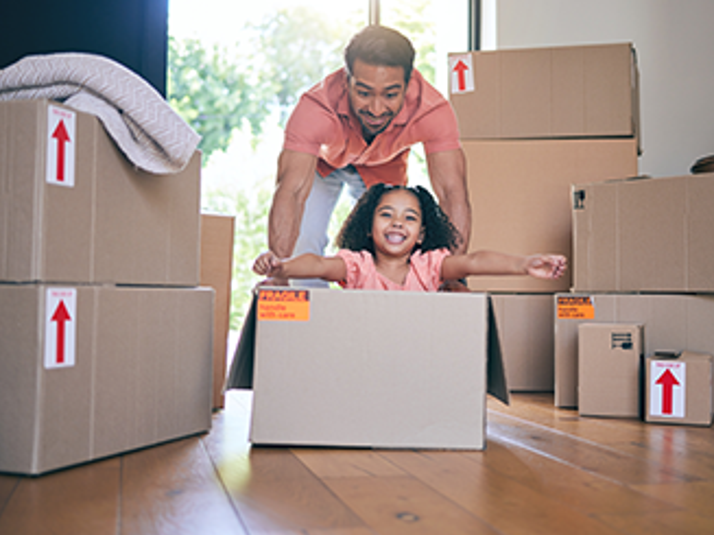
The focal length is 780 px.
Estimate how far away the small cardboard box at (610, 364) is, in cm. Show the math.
Edges: (610, 322), (610, 417)
Real span: about 22.7 cm
Span in the image = 417 - 322 = 95 px
Depth = focal length * real span / span in the image = 780 * 22.7 / 95 = 186.4 cm
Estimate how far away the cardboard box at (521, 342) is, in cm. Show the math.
Edges: (521, 294), (521, 391)
Real span: about 30.5 cm
Span in the image = 391 - 294 = 97 px
Depth = focal length * real span / span in the image = 780 * 30.5 / 97 = 245.3 cm
